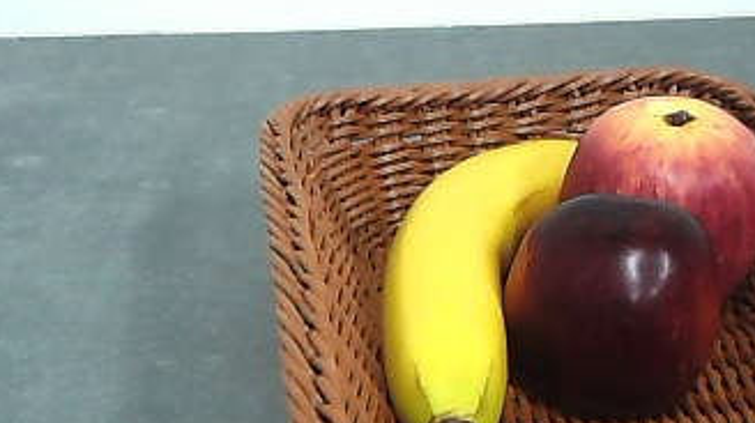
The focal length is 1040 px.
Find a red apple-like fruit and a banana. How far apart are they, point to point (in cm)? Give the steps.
Red apple-like fruit: at (611, 300), depth: about 29.9 cm
Banana: at (468, 219), depth: about 35.7 cm
Gap in the image plane: about 4.5 cm
Depth gap = 35.7 - 29.9 = 5.8 cm
Straight-line distance = sqrt(gap in the image plane^2 + depth gap^2) = sqrt(4.5^2 + 5.8^2) = 7.3 cm
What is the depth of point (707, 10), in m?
0.726
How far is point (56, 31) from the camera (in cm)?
71.9
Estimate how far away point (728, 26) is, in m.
0.704
